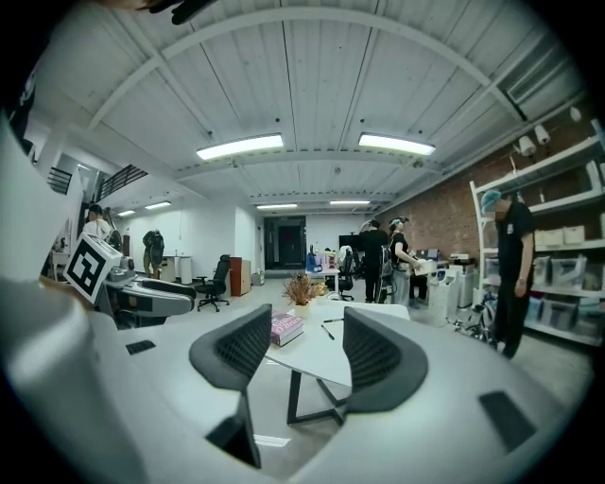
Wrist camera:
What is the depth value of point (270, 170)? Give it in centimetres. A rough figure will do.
291 centimeters
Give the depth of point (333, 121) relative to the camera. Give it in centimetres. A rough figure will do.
163 centimeters
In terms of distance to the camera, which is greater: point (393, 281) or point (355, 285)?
point (355, 285)
